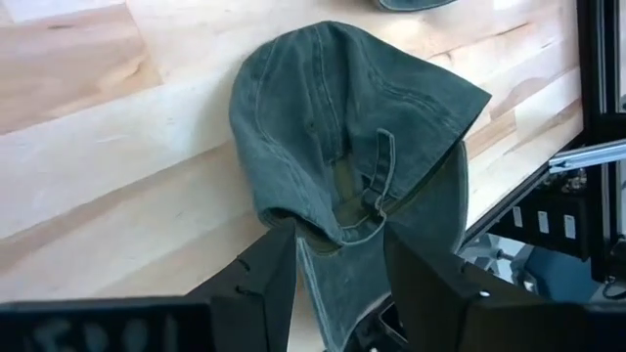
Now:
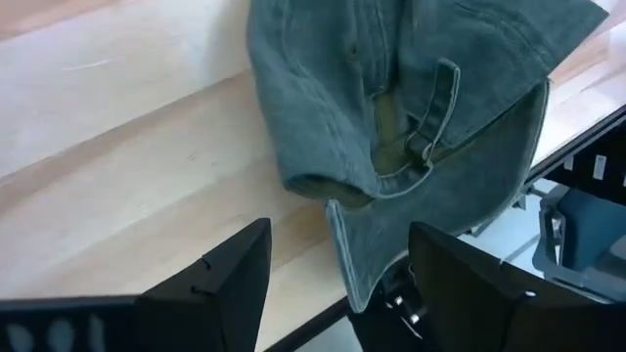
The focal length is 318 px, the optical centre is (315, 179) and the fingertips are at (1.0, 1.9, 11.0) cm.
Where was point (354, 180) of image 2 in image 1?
[315, 219]
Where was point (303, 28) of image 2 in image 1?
[271, 109]
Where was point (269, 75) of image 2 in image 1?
[246, 139]
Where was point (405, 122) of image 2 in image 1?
[360, 182]
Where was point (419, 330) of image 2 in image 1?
out of view
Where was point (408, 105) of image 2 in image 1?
[360, 166]
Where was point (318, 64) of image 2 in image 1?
[283, 135]
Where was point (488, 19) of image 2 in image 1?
[409, 100]
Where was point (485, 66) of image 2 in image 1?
[413, 133]
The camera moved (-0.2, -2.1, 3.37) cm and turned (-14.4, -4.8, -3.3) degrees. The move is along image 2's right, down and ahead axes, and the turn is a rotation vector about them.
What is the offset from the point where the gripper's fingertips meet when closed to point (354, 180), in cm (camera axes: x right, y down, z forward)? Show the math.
Same point in image 1: (315, 219)
Lens distortion: small
Without the rotation = (315, 219) rotated by (14.4, 4.8, 3.3) degrees = (342, 139)
Disparity in y = 139 - 180 = -41 px
Pixels from centre = 139 - 179 = -40 px
Depth = (focal length × move down - pixels from centre × move ahead) / disparity = (318 × (-2.1) - (-40) × 3.37) / (-41) = (-667.8 - (-134.8)) / (-41) = -533 / (-41) = 13.0 cm
Right of the camera = (x - centre x) × depth / focal length = (354 - 315) × 13.0 / 318 = 1.6 cm
Down from the camera = (y - centre y) × depth / focal length = (180 - 179) × 13.0 / 318 = 0.0 cm
Offset = (right, down, depth) - fingertips = (1.6, 0.0, 13.0) - (1.0, 1.9, 11.0) = (0.6, -1.9, 2.0) cm
Between the fingers? no
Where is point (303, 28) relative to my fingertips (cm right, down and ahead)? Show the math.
Same point in image 1: (271, 109)
Lens distortion: small, but the parallax is too slight for a reliable depth
Depth ≈ 14.5 cm
Right of the camera = (x - centre x) × depth / focal length = (303 - 315) × 14.5 / 318 = -0.5 cm
Down from the camera = (y - centre y) × depth / focal length = (28 - 179) × 14.5 / 318 = -6.9 cm
Offset = (right, down, depth) - fingertips = (-0.5, -6.9, 14.5) - (1.0, 1.9, 11.0) = (-1.5, -8.8, 3.5) cm
Between the fingers? no
